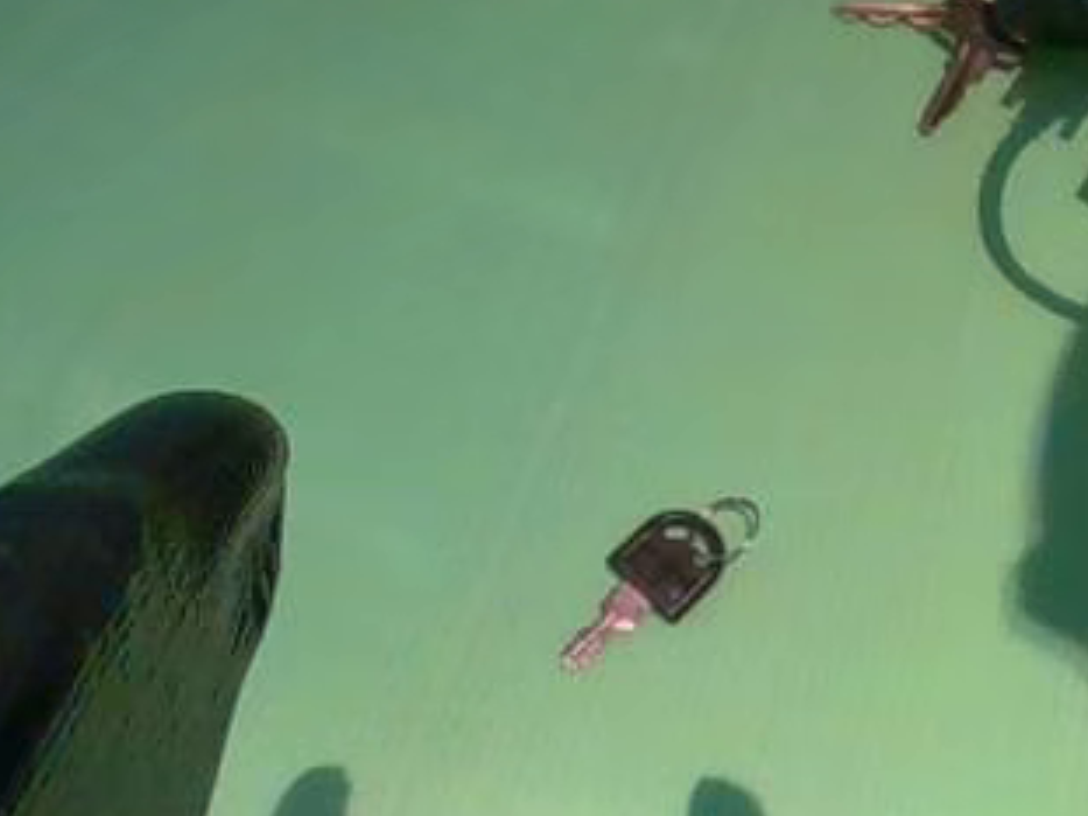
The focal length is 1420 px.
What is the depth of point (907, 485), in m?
0.320
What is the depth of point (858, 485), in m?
0.320
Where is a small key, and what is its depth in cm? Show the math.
Location: (680, 555)
Opposite edges: (618, 547), (685, 614)
Size in pixels = sqrt((685 - 618)**2 + (614 - 547)**2) = 95 px
True size ~ 2.1 cm
Distance = focal length * true size / size in pixels = 1420 * 2.1 / 95 = 31.4 cm
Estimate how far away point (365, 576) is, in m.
0.311
